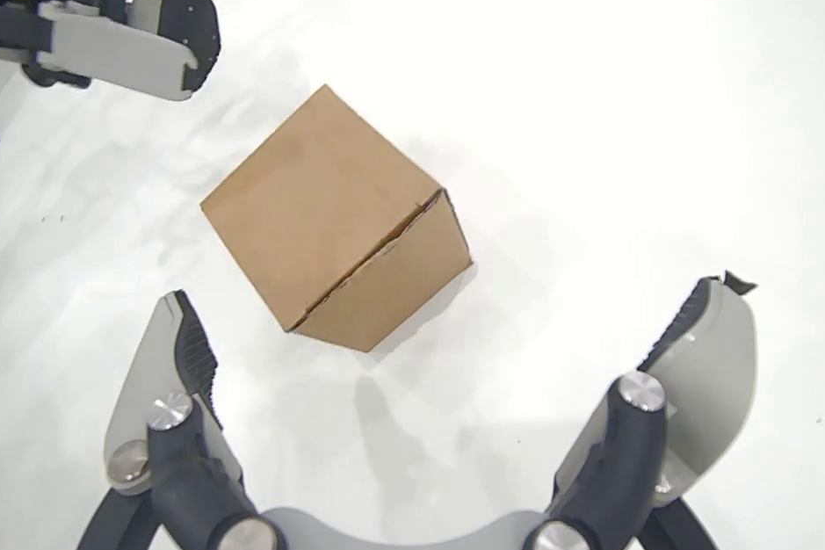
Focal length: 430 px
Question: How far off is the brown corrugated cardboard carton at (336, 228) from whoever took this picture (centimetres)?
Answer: 17.2

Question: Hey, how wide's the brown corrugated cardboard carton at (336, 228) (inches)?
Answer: 4.3

